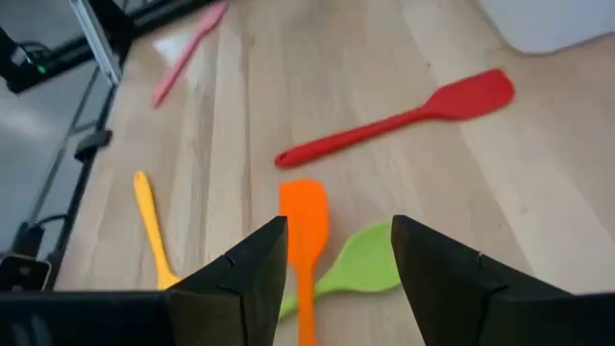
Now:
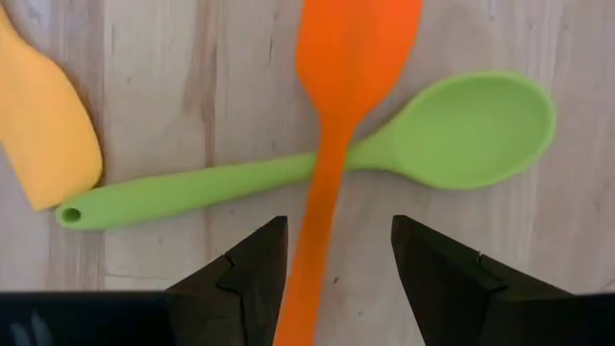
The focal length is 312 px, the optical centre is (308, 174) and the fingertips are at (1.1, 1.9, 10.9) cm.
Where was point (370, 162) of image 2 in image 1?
[329, 289]
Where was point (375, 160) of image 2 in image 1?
[331, 286]
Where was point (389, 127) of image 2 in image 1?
[333, 266]
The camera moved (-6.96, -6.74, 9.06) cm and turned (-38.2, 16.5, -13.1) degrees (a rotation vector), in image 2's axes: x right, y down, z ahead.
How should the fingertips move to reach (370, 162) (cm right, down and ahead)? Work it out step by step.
Match in image 1: (329, 289)
Lens distortion: small
Corrected for the turn = (329, 289) rotated by (38.2, -16.5, 13.1) degrees = (233, 64)
Parallax in x = 233 − 370 = -137 px
Pixels from centre = 233 − 308 = -75 px
Depth = (focal length × move right − pixels from centre × move ahead) / parallax = (312 × (-6.96) − (-75) × 9.06) / (-137) = (-2171.52 − (-679.5)) / (-137) = -1492.02 / (-137) = 10.9 cm
Right of the camera = (x − centre x) × depth / focal length = (370 − 308) × 10.9 / 312 = 2.2 cm
Down from the camera = (y − centre y) × depth / focal length = (162 − 174) × 10.9 / 312 = -0.4 cm
From the fingertips = (right, down, depth) − fingertips = (2.2, -0.4, 10.9) − (1.1, 1.9, 10.9) = (1.1, -2.3, 0.0) cm
If I closed now, would that point be between the fingertips? no
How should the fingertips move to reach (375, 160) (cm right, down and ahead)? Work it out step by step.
Match in image 1: (331, 286)
Lens distortion: small
Corrected for the turn = (331, 286) rotated by (38.2, -16.5, 13.1) degrees = (236, 62)
Parallax in x = 236 − 375 = -139 px
Pixels from centre = 236 − 308 = -72 px
Depth = (focal length × move right − pixels from centre × move ahead) / parallax = (312 × (-6.96) − (-72) × 9.06) / (-139) = (-2171.52 − (-652.32)) / (-139) = -1519.2 / (-139) = 10.9 cm
Right of the camera = (x − centre x) × depth / focal length = (375 − 308) × 10.9 / 312 = 2.3 cm
Down from the camera = (y − centre y) × depth / focal length = (160 − 174) × 10.9 / 312 = -0.5 cm
From the fingertips = (right, down, depth) − fingertips = (2.3, -0.5, 10.9) − (1.1, 1.9, 10.9) = (1.2, -2.4, 0.0) cm
If I closed now, would that point be between the fingertips? no
